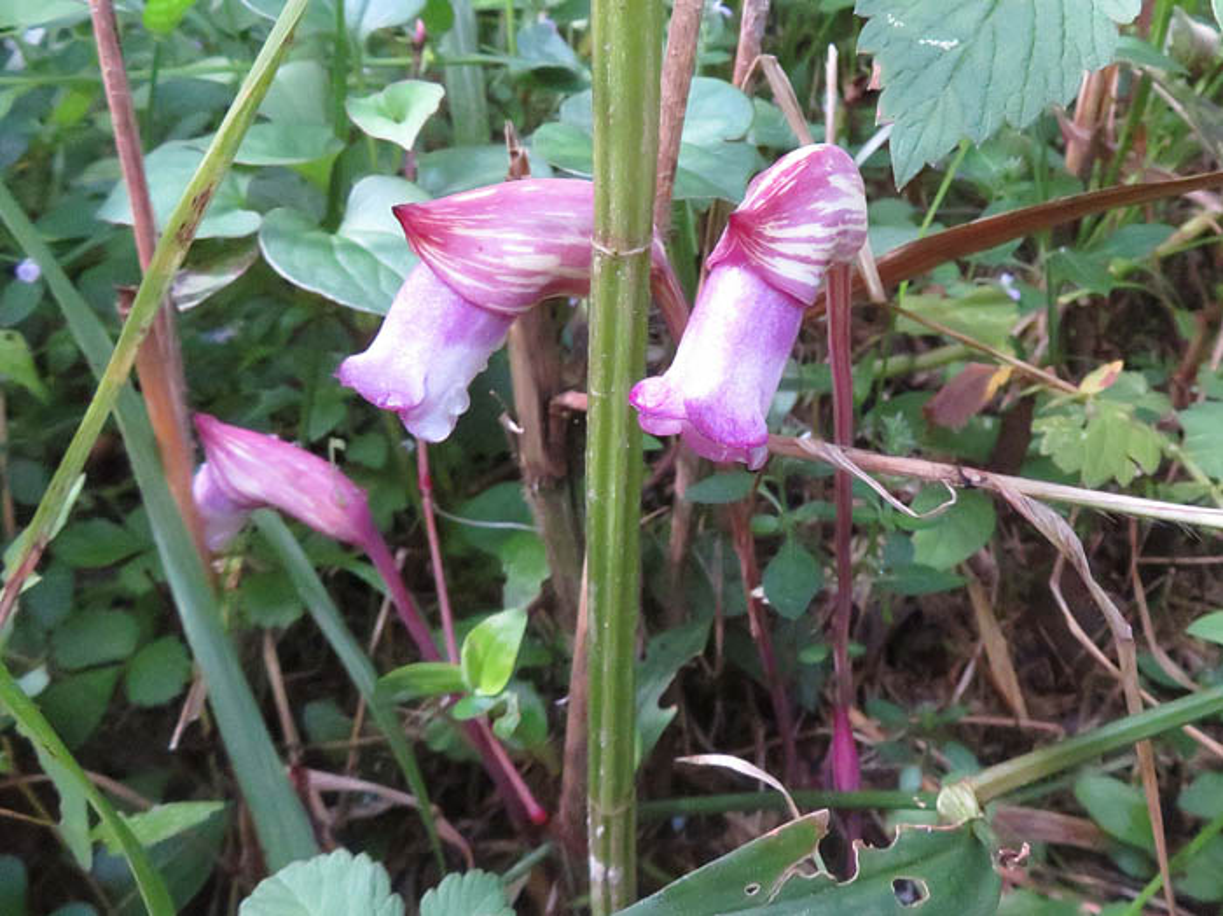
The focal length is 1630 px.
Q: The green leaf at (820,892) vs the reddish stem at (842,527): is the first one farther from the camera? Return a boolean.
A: false
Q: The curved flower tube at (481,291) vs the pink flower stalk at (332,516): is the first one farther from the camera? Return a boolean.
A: false
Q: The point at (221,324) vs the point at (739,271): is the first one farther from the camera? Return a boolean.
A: true
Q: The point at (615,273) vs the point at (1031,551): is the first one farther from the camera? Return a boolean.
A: false
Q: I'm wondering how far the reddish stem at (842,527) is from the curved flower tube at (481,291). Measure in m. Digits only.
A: 0.074
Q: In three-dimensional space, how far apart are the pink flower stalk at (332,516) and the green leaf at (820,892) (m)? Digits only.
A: 0.086
